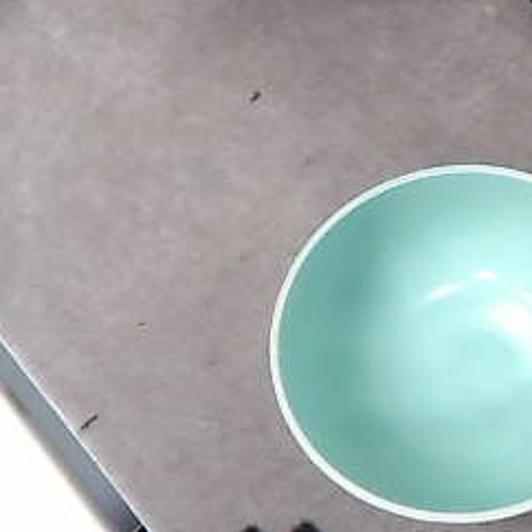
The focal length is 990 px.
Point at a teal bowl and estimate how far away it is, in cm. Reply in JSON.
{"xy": [464, 328], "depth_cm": 36.8}
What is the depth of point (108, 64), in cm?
46.4
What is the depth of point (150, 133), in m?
0.44
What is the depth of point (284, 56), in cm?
43.9
